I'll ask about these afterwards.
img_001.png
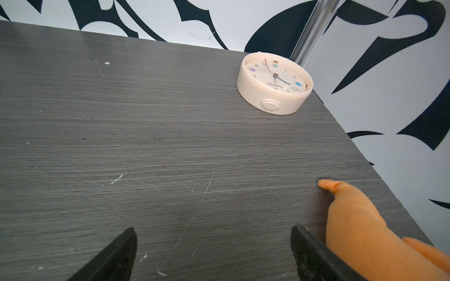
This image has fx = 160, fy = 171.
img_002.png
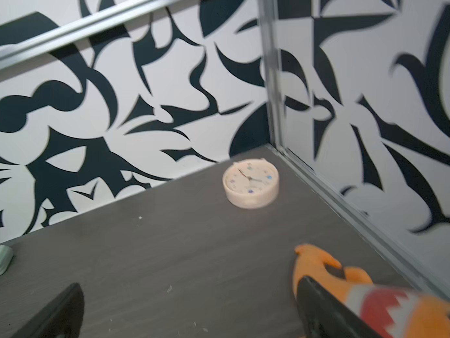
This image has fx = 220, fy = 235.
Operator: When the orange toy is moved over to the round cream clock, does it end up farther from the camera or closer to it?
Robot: farther
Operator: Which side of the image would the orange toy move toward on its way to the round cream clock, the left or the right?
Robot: left
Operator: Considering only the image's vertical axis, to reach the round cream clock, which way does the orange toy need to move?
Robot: up
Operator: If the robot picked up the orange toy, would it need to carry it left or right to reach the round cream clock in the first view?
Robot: left
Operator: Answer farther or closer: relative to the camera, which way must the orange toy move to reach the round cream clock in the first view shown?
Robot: farther
